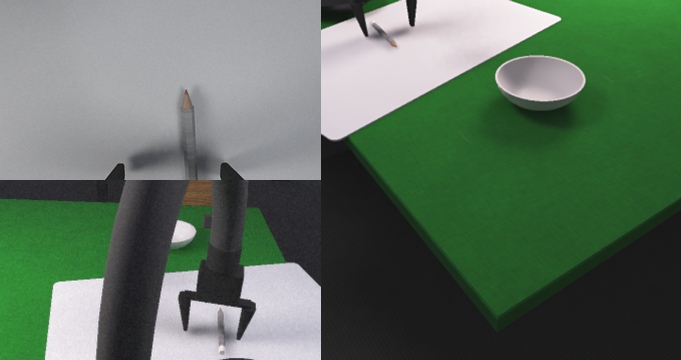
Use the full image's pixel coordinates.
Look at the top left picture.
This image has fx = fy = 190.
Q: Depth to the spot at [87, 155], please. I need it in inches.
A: 7 in
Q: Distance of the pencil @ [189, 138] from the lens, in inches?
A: 6 in
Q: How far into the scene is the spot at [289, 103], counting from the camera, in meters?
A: 0.15 m
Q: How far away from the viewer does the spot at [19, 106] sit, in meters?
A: 0.16 m
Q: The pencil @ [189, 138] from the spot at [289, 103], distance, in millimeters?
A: 87 mm
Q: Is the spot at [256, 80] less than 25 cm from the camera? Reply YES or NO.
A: YES
